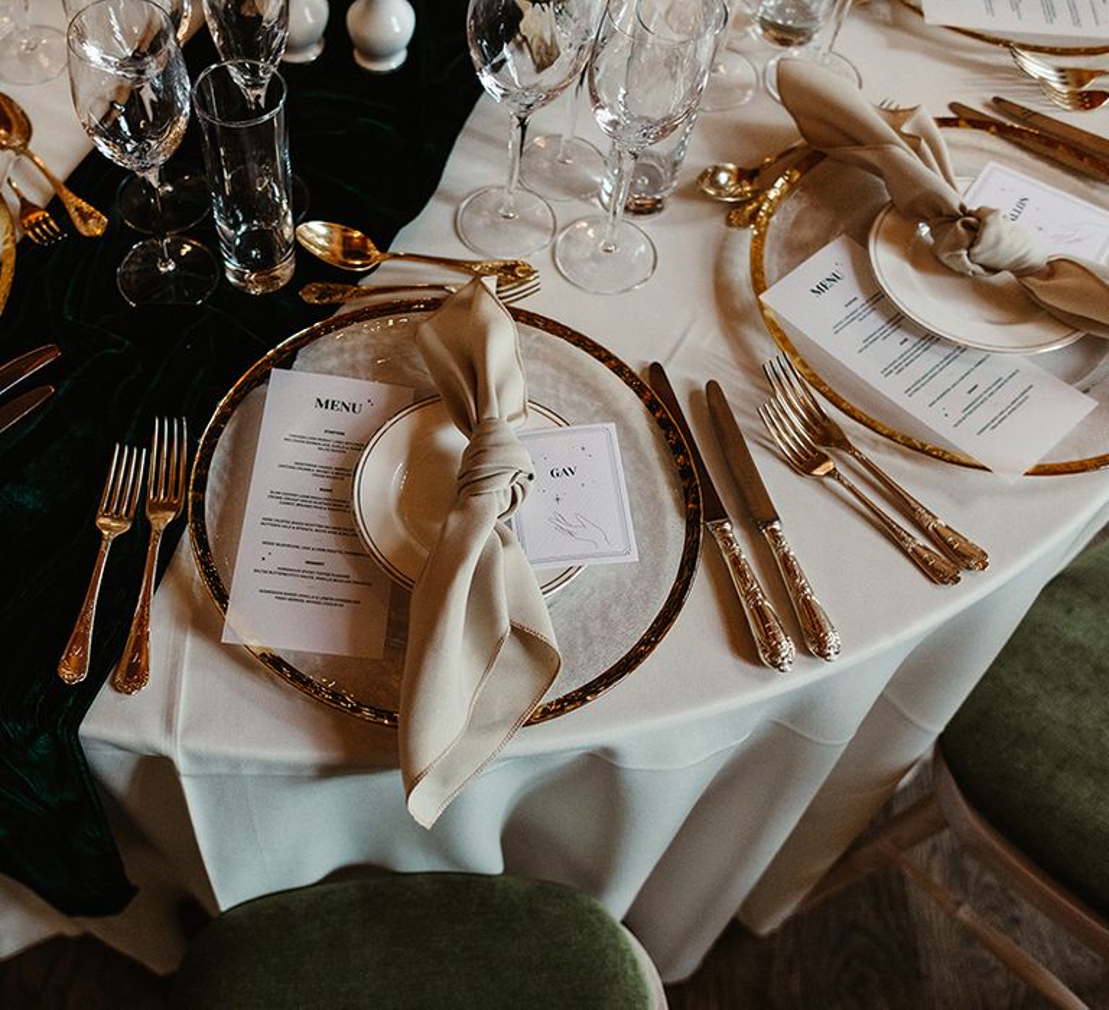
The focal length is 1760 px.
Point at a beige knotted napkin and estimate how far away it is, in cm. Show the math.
Position in the image: (474, 569)
Edges: (431, 824), (487, 292)
Span in pixels = √((487 - 431)² + (824 - 292)²) = 535 px
Real span ≈ 31.9 cm
Distance from the camera = focal length × real span / span in pixels = 1760 × 31.9 / 535 = 104.9 cm
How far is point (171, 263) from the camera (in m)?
1.266
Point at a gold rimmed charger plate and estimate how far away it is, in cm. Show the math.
Position in the image: (556, 381)
Edges: (197, 455), (699, 541)
Span in pixels = √((699 - 197)² + (541 - 455)²) = 509 px
Real span ≈ 33.3 cm
Distance from the camera = focal length × real span / span in pixels = 1760 × 33.3 / 509 = 115.1 cm
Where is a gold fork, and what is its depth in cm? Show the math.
Position in the image: (158, 518)
Edges: (129, 691), (178, 417)
Span in pixels = √((178 - 129)² + (691 - 417)²) = 278 px
Real span ≈ 18.0 cm
Distance from the camera = focal length × real span / span in pixels = 1760 × 18.0 / 278 = 114.0 cm
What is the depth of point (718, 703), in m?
1.093
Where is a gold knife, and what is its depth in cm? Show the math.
Position in the image: (728, 546)
Edges: (653, 364), (783, 670)
Span in pixels = √((783 - 653)² + (670 - 364)²) = 332 px
Real span ≈ 21.4 cm
Distance from the camera = focal length × real span / span in pixels = 1760 × 21.4 / 332 = 113.4 cm
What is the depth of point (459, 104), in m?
1.391
